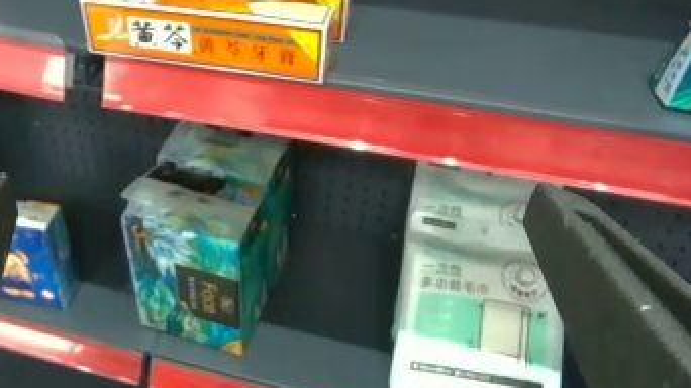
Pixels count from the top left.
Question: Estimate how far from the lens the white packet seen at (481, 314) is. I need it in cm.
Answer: 74.9 cm

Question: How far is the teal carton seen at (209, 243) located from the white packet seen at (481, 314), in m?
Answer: 0.310 m

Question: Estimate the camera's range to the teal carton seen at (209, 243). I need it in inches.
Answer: 25.2 in

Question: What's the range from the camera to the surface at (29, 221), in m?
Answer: 0.678 m

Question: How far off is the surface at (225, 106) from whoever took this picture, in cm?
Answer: 48.7 cm

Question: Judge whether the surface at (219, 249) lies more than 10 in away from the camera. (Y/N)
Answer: Y

